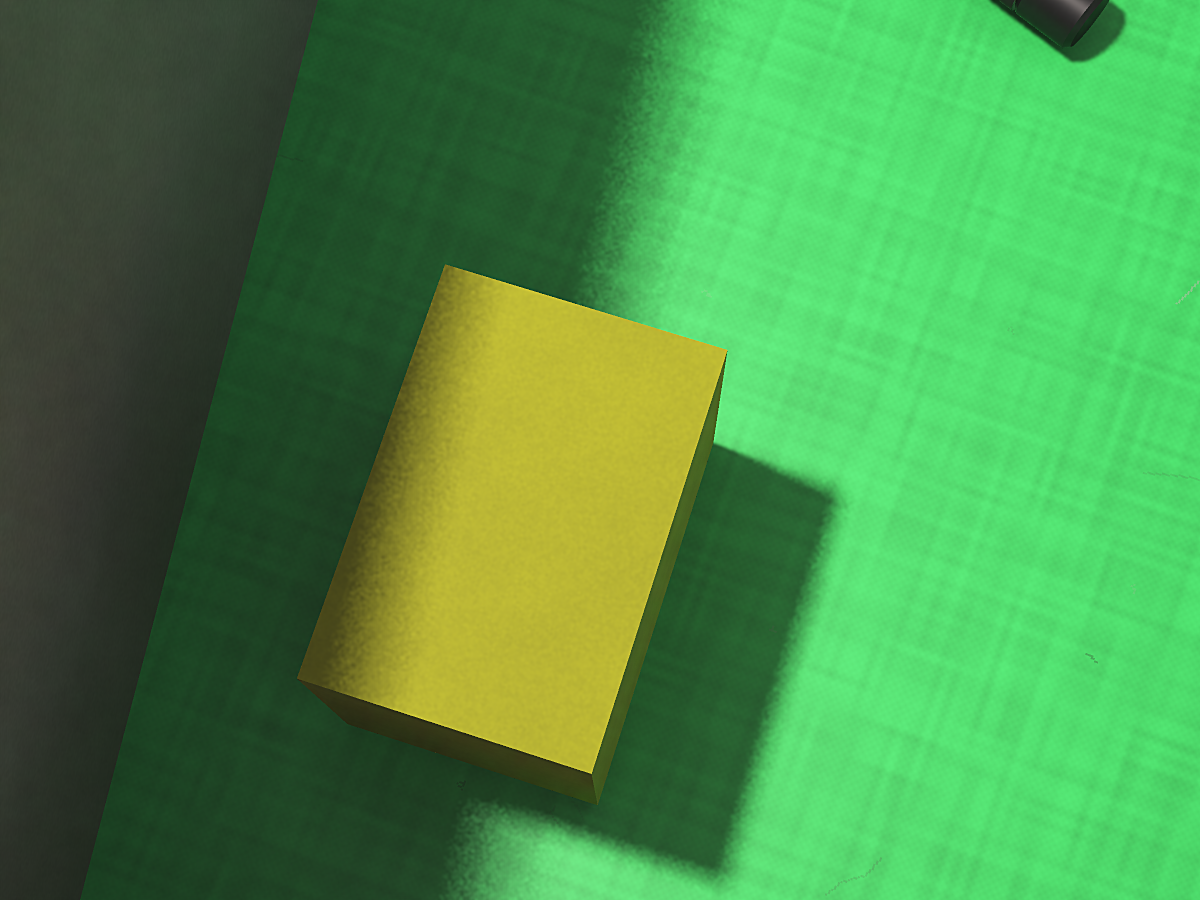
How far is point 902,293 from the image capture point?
0.353 metres

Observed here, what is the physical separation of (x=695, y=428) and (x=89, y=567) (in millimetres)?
89

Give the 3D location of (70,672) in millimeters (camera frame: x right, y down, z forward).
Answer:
(-76, 32, 302)

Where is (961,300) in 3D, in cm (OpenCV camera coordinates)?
(6.1, -2.5, 35.3)

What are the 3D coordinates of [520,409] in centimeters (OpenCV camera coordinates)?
(-1.1, -0.6, 29.5)

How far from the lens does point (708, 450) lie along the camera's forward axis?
33.8 centimetres

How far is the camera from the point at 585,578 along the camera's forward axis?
0.289m

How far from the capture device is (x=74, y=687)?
0.305 metres

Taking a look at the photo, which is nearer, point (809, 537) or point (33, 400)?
point (33, 400)

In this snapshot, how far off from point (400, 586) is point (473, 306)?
0.136 ft

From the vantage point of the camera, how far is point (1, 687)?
0.273m

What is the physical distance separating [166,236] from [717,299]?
96mm

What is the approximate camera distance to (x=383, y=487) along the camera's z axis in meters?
0.292

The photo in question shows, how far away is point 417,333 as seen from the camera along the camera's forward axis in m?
0.353

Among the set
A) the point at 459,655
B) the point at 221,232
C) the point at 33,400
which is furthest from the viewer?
the point at 221,232

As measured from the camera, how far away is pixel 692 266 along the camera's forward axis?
1.165 feet

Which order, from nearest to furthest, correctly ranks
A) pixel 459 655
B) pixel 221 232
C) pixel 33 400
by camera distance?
1. pixel 33 400
2. pixel 459 655
3. pixel 221 232

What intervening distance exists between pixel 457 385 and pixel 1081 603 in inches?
4.43

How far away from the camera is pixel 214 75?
314 millimetres

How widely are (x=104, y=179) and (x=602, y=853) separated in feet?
0.432

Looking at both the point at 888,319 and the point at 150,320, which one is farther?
the point at 888,319

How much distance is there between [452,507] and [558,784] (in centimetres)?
5.2

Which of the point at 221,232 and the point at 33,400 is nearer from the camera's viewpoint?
the point at 33,400
